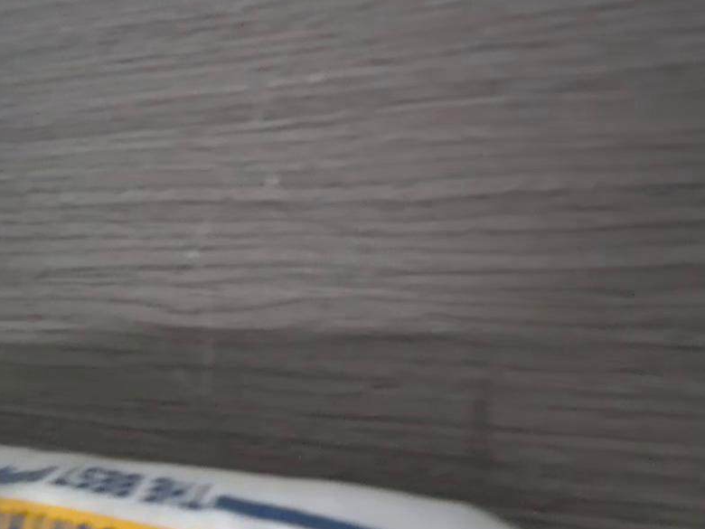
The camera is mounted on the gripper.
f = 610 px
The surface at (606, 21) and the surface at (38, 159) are 12.7 centimeters apart.
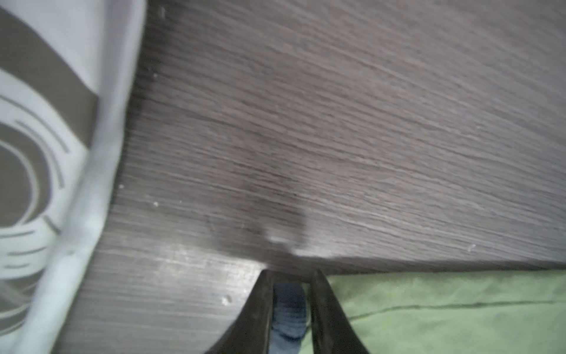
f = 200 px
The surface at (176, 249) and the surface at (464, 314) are 17.1 centimeters apart.
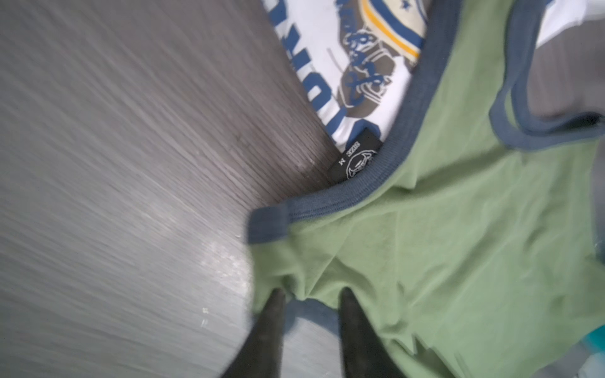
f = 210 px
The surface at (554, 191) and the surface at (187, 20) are 43.1 centimeters apart.
